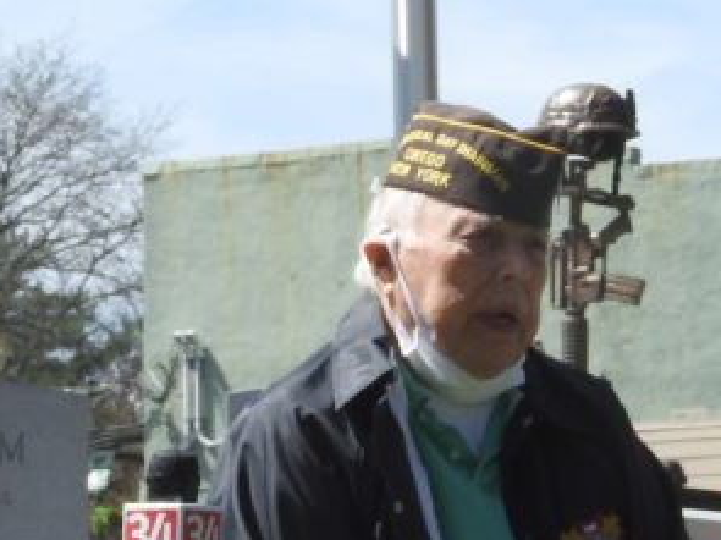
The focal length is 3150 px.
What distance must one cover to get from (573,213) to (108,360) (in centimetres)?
4567

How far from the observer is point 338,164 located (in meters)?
53.8

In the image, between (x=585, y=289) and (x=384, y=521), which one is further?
(x=585, y=289)

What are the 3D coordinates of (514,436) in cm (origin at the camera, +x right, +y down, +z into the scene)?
(23, 24, 463)

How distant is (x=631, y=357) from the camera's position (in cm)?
5144

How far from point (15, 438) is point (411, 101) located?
285 centimetres

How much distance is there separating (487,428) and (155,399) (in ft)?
168

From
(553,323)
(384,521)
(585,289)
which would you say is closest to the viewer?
(384,521)

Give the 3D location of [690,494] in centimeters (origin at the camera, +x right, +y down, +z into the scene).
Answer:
(140, 96, 1342)

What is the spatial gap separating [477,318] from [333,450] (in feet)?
0.95

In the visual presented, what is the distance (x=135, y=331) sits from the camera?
191ft

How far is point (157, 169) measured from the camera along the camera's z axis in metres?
55.2

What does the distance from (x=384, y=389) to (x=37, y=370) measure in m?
51.8

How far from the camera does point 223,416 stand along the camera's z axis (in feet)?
180

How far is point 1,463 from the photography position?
49.7 ft

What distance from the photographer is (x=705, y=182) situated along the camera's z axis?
1988 inches

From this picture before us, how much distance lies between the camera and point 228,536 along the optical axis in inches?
178

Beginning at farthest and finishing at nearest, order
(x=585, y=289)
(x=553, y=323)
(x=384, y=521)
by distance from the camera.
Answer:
(x=553, y=323) > (x=585, y=289) > (x=384, y=521)

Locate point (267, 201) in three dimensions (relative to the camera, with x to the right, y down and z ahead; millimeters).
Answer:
(-1602, -1180, 54386)

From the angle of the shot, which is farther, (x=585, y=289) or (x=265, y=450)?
(x=585, y=289)

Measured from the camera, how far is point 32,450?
50.2 feet

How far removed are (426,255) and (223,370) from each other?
50467 mm

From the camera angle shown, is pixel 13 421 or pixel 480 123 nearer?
pixel 480 123
